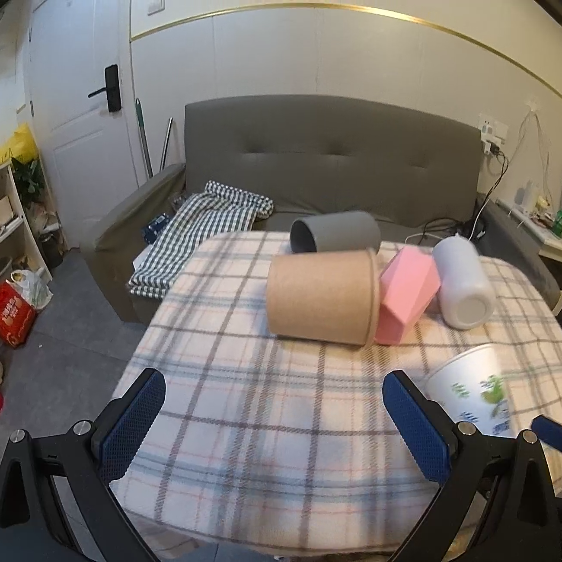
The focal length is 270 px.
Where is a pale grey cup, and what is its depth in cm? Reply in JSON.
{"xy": [353, 229], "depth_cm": 29.7}
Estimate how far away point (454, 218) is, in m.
0.824
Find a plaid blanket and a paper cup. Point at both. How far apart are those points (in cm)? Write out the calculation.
Plaid blanket: pixel (214, 211), depth ≈ 80.1 cm
Paper cup: pixel (324, 297), depth ≈ 20.1 cm
Gap in the image plane ≈ 35.0 cm
Depth gap = 80.1 - 20.1 = 60.0 cm
Straight-line distance = √(gap in the image plane² + depth gap²) = √(35.0² + 60.0²) = 69.5 cm
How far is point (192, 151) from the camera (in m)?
0.889
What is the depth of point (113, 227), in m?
0.655
